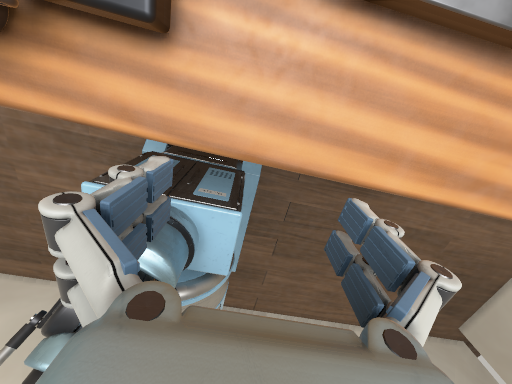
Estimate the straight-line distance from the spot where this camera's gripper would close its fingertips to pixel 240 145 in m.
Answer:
0.164

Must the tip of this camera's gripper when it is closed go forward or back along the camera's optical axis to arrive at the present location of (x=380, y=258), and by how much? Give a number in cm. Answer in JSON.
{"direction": "back", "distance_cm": 4.5}

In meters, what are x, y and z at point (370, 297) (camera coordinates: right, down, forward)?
(0.059, 0.054, 0.106)

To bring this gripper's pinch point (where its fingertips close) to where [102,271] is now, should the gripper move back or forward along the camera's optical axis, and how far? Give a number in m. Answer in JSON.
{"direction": "back", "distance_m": 0.093}

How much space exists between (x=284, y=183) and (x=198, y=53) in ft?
3.097

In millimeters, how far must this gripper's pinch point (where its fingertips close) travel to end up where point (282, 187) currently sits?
1026

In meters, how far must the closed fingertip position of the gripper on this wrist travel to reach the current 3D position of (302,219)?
1.153

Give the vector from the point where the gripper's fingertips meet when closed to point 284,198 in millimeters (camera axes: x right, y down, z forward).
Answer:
(165, 26, 1044)

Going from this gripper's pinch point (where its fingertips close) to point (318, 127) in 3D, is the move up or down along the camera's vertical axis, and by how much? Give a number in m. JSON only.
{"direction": "up", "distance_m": 0.100}

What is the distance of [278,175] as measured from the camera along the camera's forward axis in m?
1.132

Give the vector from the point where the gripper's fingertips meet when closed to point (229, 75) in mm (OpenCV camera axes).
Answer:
(-33, -156, 105)

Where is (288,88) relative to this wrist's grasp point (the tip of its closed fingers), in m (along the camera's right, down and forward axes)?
(0.041, -0.143, 0.112)

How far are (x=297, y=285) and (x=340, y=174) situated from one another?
4.573 feet

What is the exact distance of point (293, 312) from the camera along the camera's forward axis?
5.337 feet

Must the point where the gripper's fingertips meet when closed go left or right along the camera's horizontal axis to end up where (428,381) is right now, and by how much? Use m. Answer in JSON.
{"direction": "right", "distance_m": 0.036}

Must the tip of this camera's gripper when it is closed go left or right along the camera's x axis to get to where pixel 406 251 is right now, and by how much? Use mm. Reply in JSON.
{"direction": "right", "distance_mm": 71}

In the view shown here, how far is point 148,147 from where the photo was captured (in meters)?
0.923

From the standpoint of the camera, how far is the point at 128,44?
0.786 ft

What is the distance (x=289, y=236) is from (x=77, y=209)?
1.300m

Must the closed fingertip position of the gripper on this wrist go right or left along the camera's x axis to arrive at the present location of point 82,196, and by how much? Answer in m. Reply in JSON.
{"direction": "left", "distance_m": 0.064}
